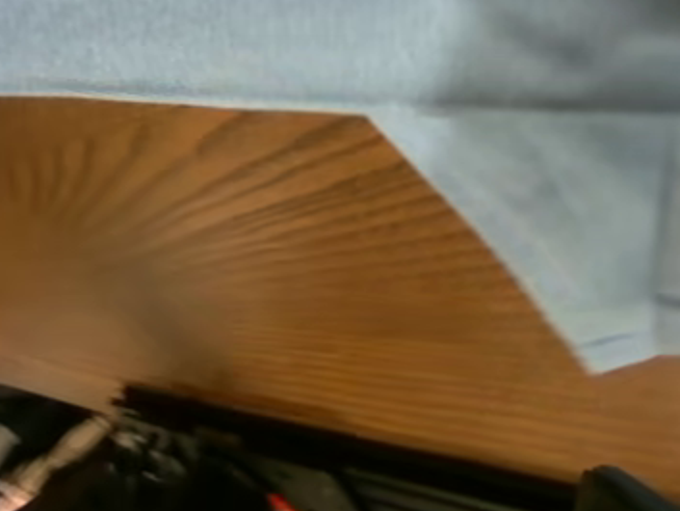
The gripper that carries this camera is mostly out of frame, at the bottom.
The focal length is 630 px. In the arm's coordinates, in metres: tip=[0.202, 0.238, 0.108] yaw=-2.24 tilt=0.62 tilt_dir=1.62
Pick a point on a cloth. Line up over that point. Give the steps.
Cloth: at (671, 93)
Spot straight below the gripper: (564, 111)
Gap right in the image ≈ 0.023 m
Gap up in the image ≈ 0.012 m
Image right, in the arm's axes = (cos(yaw), sin(yaw)) = (cos(-2.24), sin(-2.24)) = (-0.620, -0.784)
Image up, in the arm's axes = (-sin(yaw), cos(yaw)) = (0.784, -0.620)
Move = gap right × image right + gap up × image up = 0.023 × (-0.620, -0.784) + 0.012 × (0.784, -0.620) = (-0.005, -0.025) m
New position = tip + move = (0.202, 0.238) + (-0.005, -0.025) = (0.197, 0.213) m
Length of the move = √((-0.005)² + (-0.025)²) = 0.025 m
Lined up before the move (within 0.02 m)? 0.025 ≥ 0.02, so no
